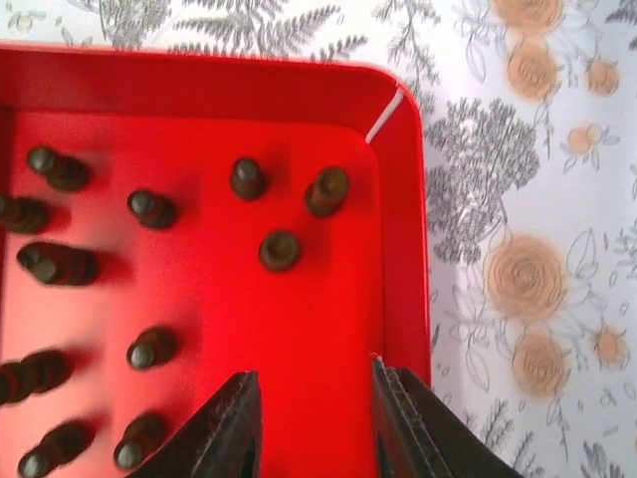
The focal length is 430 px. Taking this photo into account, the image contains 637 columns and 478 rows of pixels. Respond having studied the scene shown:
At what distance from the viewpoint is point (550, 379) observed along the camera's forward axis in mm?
200

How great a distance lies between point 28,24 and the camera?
186mm

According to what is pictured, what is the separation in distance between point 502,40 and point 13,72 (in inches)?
8.49

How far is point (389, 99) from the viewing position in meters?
0.156

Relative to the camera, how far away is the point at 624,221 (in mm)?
215

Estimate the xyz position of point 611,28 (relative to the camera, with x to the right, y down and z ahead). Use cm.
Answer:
(15.6, -11.2, 22.7)

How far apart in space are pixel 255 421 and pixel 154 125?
0.143 meters

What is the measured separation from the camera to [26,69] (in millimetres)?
144

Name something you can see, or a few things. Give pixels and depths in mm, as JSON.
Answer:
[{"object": "red tray", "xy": [192, 80], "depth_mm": 153}]

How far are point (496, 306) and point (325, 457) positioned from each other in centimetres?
10.3

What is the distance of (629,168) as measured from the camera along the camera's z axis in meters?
0.219

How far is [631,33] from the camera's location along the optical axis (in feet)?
0.749

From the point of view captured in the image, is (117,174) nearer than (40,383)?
No

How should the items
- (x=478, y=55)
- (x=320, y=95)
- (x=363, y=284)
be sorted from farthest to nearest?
(x=478, y=55)
(x=363, y=284)
(x=320, y=95)

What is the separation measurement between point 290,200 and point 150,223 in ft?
0.194

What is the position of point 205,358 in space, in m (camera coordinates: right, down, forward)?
(-0.048, 0.050, 0.179)

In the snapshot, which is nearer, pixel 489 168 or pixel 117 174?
pixel 117 174

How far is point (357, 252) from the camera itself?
19.2cm
